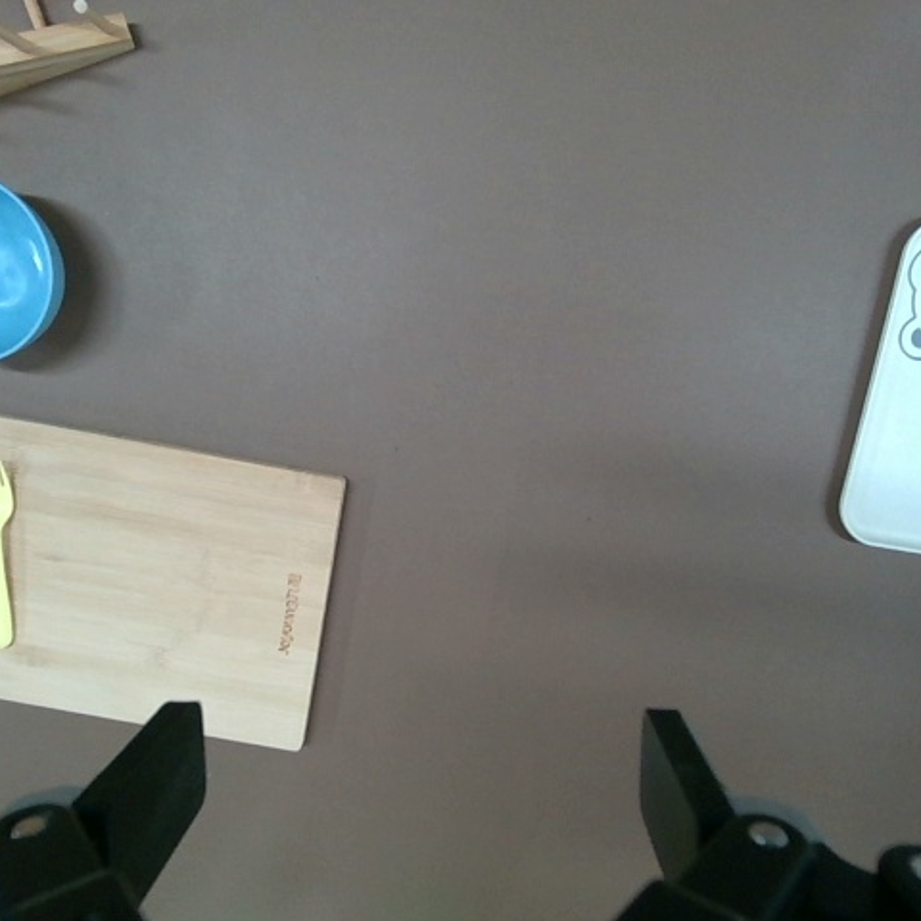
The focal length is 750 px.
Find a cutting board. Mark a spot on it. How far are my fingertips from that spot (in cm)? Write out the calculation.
Where the fingertips would meet: pixel (423, 749), depth ≈ 16.4 cm
Cutting board: pixel (171, 566), depth ≈ 60.0 cm
Ahead = object depth − fingertip depth = 60.0 − 16.4 = 43.6 cm
Right of the fingertips ≈ -23.1 cm
Down from the fingertips ≈ 1.7 cm
Straight-line distance = √(ahead² + right² + down²) = √(43.6² + (-23.1)² + 1.7²) = 49.4 cm
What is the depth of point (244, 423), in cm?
59.4
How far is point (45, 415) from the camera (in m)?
0.59
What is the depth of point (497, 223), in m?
0.57
